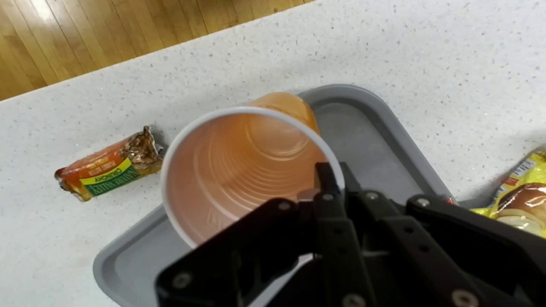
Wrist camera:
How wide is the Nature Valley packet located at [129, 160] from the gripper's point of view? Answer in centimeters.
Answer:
4.1 centimeters
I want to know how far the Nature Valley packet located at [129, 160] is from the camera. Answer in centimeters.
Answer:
30.6 centimeters
